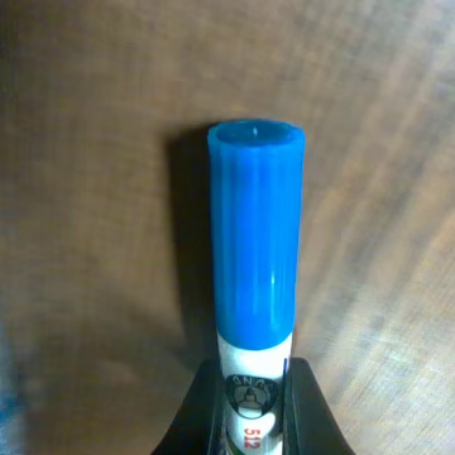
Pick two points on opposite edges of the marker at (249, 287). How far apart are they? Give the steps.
Actual size ≈ 1.4 cm
Edge pixels: (215, 287), (293, 287)
Apparent size = 293 - 215 = 78 px
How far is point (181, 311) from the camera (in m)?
0.088
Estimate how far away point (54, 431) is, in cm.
10.9
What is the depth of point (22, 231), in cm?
7.6
